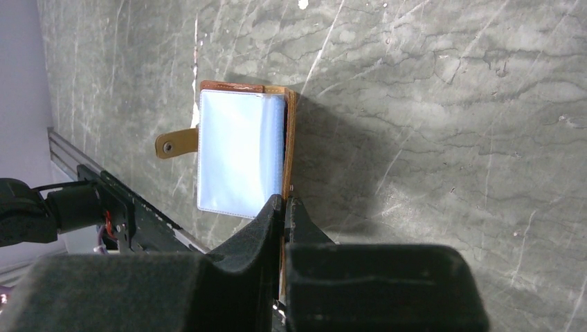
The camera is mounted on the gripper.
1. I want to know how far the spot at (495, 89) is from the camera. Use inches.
5.2 in
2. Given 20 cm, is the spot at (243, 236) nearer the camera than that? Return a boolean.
true
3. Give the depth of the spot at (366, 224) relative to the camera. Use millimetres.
185 mm
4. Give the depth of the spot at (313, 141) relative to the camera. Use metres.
0.200 m
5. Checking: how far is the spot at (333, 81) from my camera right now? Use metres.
0.183 m
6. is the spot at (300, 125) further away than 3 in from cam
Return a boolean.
true
